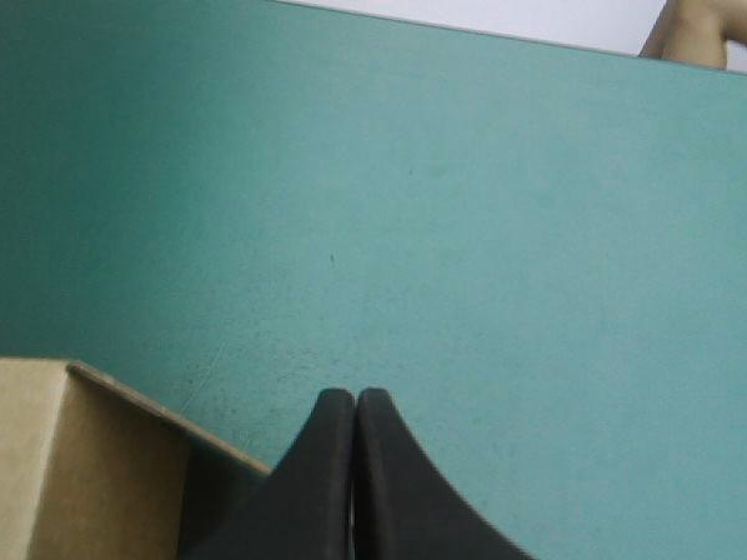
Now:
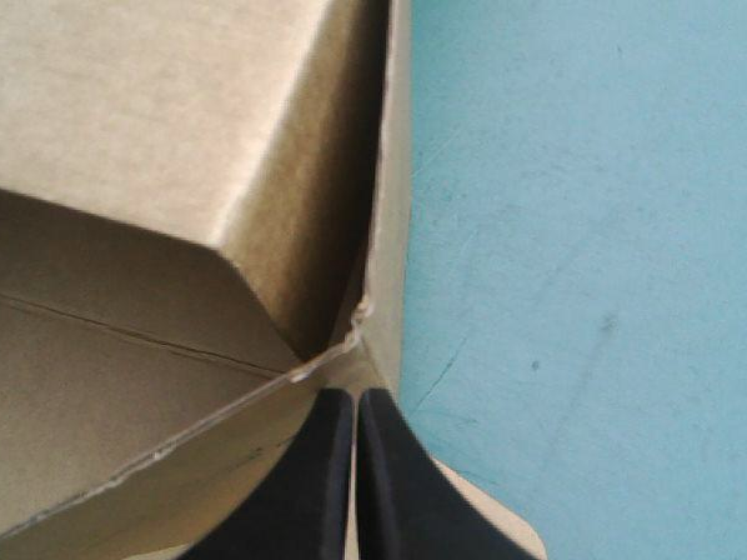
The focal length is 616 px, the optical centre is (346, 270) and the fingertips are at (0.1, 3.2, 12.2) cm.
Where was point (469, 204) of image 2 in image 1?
[239, 417]
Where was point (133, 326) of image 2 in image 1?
out of view
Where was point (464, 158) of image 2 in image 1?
[228, 376]
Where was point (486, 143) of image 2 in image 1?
[243, 359]
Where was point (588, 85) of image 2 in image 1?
[314, 292]
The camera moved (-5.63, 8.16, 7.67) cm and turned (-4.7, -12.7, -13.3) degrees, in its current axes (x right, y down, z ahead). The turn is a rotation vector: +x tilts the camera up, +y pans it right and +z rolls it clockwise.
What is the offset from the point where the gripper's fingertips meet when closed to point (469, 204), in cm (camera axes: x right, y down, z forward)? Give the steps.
In image 1: (239, 417)
Lens distortion: small
Without the rotation = (239, 417) rotated by (4.7, 12.7, 13.3) degrees = (352, 351)
Shift in y = 351 - 204 = 147 px
Pixels from centre = 351 - 270 = 81 px
Depth = (focal length · move down - pixels from centre · move ahead) / shift = (616 · 8.16 - 81 · 7.67) / 147 = (5026.56 - 621.27) / 147 = 4405.29 / 147 = 30.0 cm
Right of the camera = (x - centre x) · depth / focal length = (469 - 346) · 30.0 / 616 = 6.0 cm
Down from the camera = (y - centre y) · depth / focal length = (204 - 270) · 30.0 / 616 = -3.2 cm
Offset = (right, down, depth) - fingertips = (6.0, -3.2, 30.0) - (0.1, 3.2, 12.2) = (5.9, -6.4, 17.8) cm
Is that point where the fingertips would close? no
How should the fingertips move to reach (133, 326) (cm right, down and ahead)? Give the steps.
In image 1: out of view, so can't triangulate
Depth by eye ≈ 28.1 cm
Right of the camera = (x - centre x) · depth / focal length = (133 - 346) · 28.1 / 616 = -9.7 cm
Down from the camera = (y - centre y) · depth / focal length = (326 - 270) · 28.1 / 616 = 2.6 cm
Offset = (right, down, depth) - fingertips = (-9.7, 2.6, 28.1) - (0.1, 3.2, 12.2) = (-9.8, -0.6, 15.9) cm
Is that point where the fingertips would close? no
